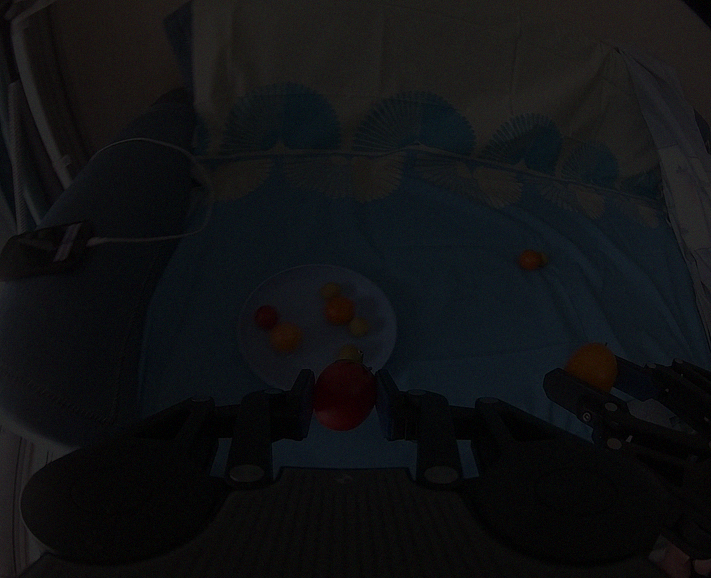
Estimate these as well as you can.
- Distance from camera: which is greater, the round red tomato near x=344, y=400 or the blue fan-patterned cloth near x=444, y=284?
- the blue fan-patterned cloth
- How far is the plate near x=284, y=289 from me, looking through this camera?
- 45 centimeters
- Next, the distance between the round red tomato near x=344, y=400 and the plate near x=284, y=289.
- 33 centimeters
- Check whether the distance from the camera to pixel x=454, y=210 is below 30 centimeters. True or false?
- false
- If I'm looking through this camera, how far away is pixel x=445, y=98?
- 60 centimeters
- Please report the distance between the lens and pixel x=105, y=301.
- 31 centimeters
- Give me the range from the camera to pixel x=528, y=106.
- 58 centimeters
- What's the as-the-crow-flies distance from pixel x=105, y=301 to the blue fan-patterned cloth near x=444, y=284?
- 46 centimeters
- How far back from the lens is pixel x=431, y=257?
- 52 centimeters
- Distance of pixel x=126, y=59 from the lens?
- 57 centimeters
